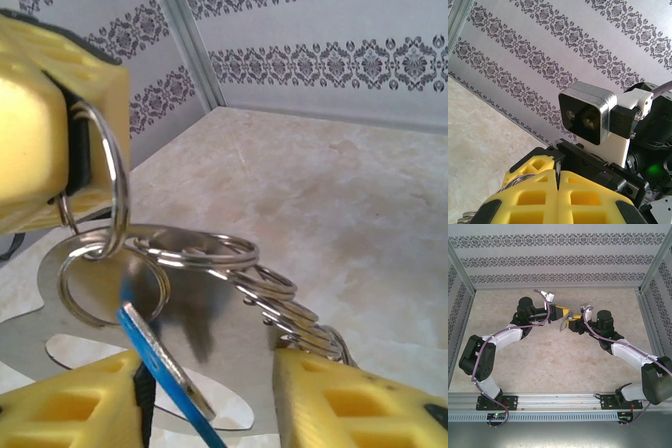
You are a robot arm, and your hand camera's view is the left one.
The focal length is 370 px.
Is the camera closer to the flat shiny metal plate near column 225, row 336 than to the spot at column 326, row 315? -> yes
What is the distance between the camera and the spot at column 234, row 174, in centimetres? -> I'd say 57.3 cm.
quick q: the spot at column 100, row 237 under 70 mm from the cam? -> no
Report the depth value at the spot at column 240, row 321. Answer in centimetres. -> Its depth is about 9.3 cm.
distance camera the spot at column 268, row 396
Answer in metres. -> About 0.116 m from the camera.
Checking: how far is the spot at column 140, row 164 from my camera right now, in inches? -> About 28.9 in from the camera.
